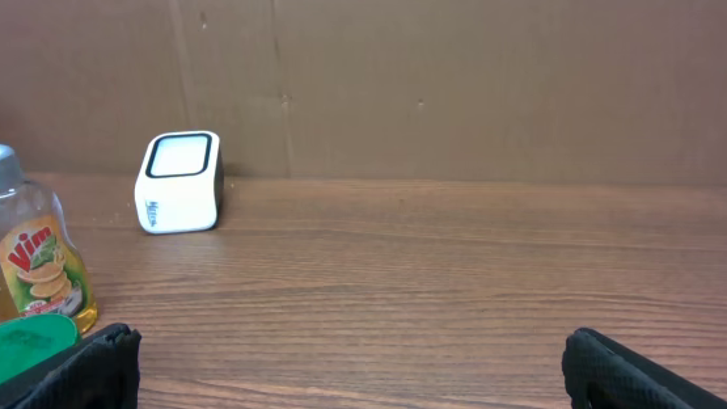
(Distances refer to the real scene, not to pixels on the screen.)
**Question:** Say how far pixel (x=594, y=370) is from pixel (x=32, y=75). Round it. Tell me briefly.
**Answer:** 80 cm

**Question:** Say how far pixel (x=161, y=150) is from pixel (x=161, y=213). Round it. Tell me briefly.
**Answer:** Just about 9 cm.

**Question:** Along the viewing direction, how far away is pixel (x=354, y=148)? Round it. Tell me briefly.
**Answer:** It's roughly 63 cm from the lens.

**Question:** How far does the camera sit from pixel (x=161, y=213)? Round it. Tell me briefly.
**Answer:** Looks like 49 cm.

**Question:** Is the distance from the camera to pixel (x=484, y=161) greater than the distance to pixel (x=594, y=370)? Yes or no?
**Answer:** Yes.

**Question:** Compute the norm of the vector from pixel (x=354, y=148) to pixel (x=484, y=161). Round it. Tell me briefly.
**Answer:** Just about 19 cm.

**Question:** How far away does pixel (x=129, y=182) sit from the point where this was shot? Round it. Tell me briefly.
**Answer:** Approximately 64 cm.

